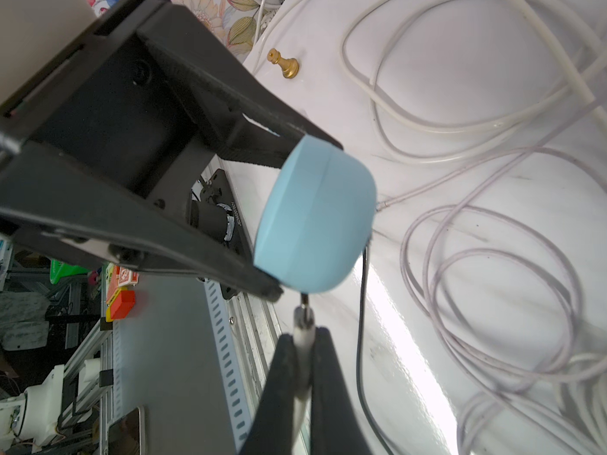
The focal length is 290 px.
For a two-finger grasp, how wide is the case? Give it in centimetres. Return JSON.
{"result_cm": 2.8}

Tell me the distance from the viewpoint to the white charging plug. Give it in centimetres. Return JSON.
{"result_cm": 8.6}

